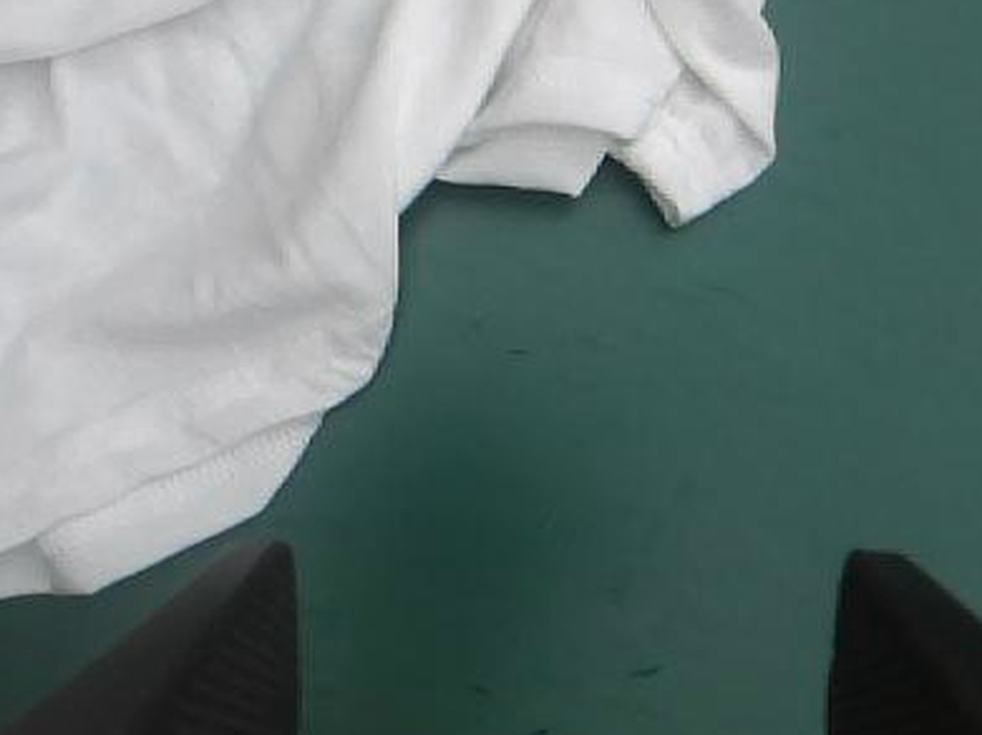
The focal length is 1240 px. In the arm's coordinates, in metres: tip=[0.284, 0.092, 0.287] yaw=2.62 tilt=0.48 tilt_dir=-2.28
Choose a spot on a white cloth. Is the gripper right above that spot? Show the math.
White cloth: at (122, 41)
Where the gripper would land: (479, 516)
Error right in the image ≈ -0.095 m
Error up in the image ≈ 0.121 m
Image right, in the arm's axes = (cos(yaw), sin(yaw)) = (cos(2.62), sin(2.62)) = (-0.867, 0.498)
Image up, in the arm's axes = (-sin(yaw), cos(yaw)) = (-0.498, -0.867)
Move = error right · image right + error up · image up = -0.095 · (-0.867, 0.498) + 0.121 · (-0.498, -0.867) = (0.022, -0.152) m
New position = tip + move = (0.284, 0.092) + (0.022, -0.152) = (0.306, -0.060) m
Distance to move = √(0.022² + (-0.152)²) = 0.154 m
Lined up (within 0.02 m)? 0.154 ≥ 0.02, so no
